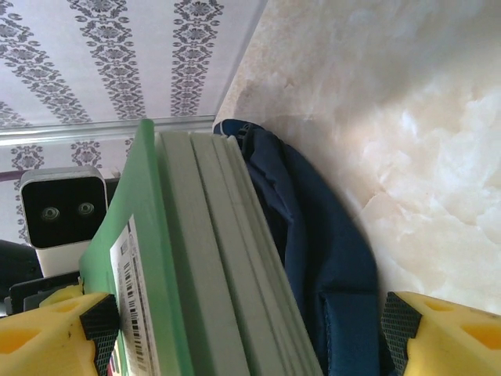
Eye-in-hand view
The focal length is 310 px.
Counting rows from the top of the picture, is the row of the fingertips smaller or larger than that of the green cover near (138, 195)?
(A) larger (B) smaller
(A) larger
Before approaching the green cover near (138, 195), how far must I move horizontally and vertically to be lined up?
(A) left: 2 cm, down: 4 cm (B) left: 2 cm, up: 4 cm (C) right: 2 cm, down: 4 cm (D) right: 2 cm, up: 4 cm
(B) left: 2 cm, up: 4 cm
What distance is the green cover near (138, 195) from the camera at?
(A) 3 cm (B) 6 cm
(B) 6 cm
